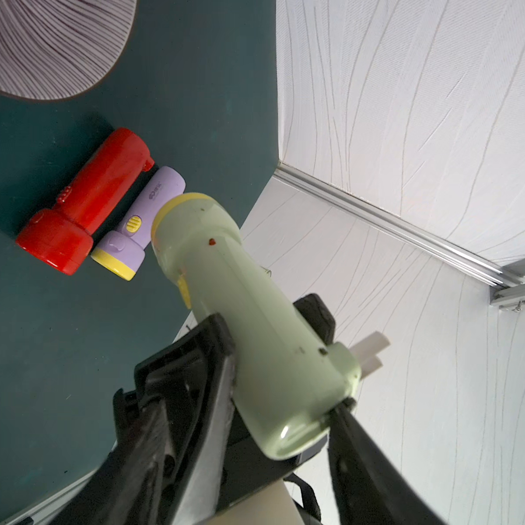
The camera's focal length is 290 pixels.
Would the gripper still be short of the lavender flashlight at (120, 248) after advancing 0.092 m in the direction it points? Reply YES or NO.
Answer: YES
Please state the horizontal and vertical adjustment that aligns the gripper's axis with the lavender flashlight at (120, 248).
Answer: It's 4.9 in to the left and 1.5 in down.
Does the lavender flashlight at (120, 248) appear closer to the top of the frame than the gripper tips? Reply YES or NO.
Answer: YES.
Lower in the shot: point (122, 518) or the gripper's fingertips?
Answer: In the shot, point (122, 518) appears lower than the gripper's fingertips.
